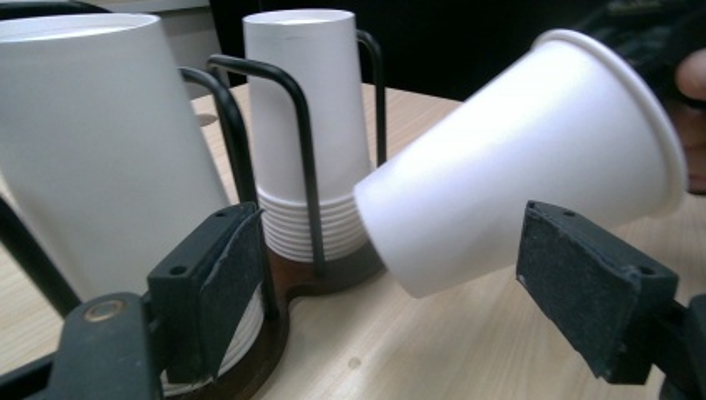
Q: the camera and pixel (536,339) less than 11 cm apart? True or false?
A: False.
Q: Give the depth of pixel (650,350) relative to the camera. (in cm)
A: 6.4 cm.
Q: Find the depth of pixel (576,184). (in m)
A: 0.117 m.
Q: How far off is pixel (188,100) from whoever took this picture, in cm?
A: 12.8 cm.
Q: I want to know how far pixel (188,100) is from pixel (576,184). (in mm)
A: 135 mm.
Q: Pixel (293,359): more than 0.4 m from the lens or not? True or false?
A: False.
